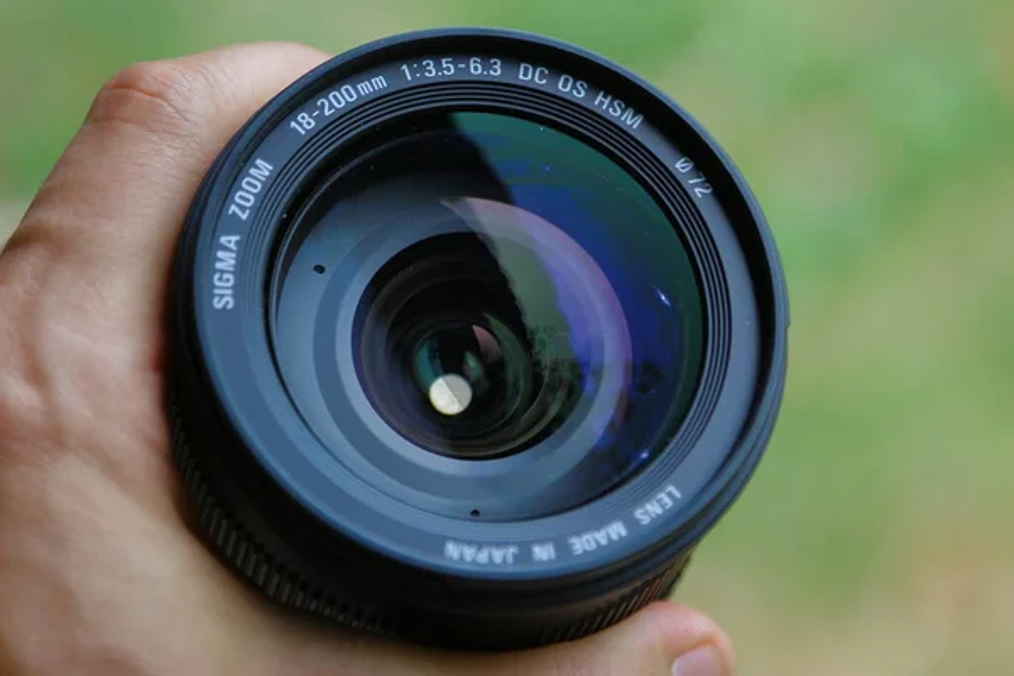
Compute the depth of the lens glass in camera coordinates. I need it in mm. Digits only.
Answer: 266
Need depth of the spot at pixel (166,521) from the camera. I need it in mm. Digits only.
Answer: 236
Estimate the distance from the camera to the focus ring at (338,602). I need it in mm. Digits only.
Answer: 226
